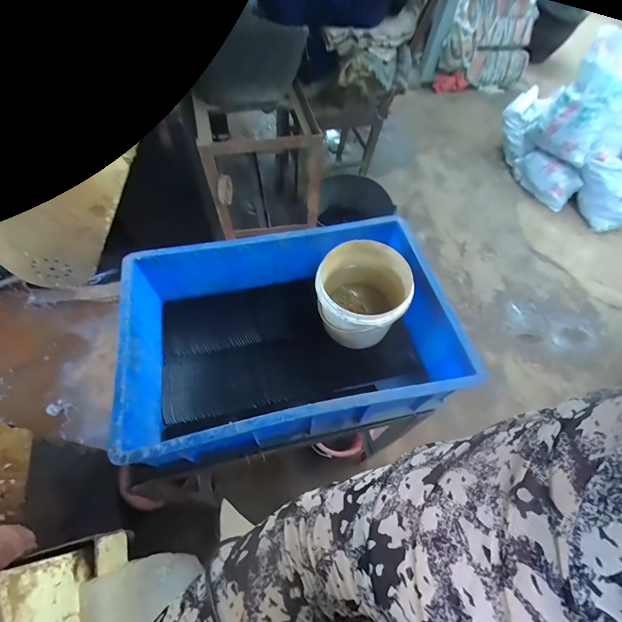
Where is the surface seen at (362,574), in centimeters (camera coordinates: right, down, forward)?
(2.7, 13.8, 17.2)

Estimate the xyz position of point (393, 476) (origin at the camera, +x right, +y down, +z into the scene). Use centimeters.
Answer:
(4.9, 9.7, 19.2)

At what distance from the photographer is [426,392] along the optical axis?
468 millimetres

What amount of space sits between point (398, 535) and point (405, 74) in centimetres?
159.8

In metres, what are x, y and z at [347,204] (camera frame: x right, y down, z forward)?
(0.178, -0.515, 1.586)

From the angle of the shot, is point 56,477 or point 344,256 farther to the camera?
point 56,477

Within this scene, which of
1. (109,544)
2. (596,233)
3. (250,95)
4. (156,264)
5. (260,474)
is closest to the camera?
(109,544)

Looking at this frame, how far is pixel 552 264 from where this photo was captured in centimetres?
181.2

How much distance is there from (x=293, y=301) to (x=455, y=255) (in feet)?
4.429

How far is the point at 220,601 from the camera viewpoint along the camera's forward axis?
0.209 meters

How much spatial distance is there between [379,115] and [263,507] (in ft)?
5.449

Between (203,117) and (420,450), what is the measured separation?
1.169m

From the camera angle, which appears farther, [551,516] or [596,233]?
[596,233]

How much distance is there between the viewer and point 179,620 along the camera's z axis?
0.700ft

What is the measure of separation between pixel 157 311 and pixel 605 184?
8.962 feet

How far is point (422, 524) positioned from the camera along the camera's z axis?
158mm

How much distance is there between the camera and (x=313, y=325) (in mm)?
666

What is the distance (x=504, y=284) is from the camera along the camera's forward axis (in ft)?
5.265

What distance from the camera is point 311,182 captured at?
118.8 cm

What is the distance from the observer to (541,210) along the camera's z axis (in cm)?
206.5

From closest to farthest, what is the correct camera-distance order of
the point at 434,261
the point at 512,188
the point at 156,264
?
the point at 156,264 → the point at 434,261 → the point at 512,188

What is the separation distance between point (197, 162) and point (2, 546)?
1031 mm

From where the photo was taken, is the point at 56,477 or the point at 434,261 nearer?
the point at 56,477
